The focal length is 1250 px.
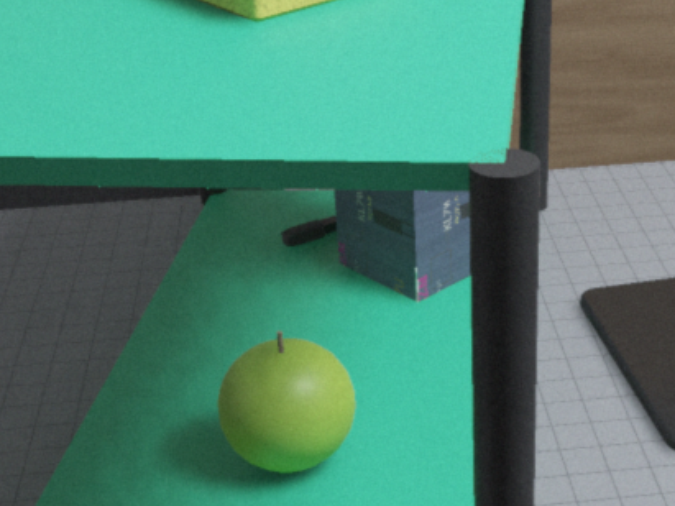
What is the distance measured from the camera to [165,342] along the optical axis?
683 millimetres

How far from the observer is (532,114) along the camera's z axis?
782mm

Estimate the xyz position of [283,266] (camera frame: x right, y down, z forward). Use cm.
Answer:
(-3.2, 0.8, 75.1)

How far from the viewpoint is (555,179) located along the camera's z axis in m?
0.85

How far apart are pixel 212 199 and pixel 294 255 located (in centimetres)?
10.2

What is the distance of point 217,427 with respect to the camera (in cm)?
61.0

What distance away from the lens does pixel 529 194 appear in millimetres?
326

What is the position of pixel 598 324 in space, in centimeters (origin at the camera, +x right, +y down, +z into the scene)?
(14.2, 3.9, 67.2)

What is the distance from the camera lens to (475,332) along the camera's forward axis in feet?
1.15

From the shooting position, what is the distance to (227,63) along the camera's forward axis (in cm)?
41.0

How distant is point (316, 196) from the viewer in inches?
32.84

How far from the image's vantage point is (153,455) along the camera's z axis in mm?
594

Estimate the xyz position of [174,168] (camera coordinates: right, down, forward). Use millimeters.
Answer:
(-44, -23, 346)
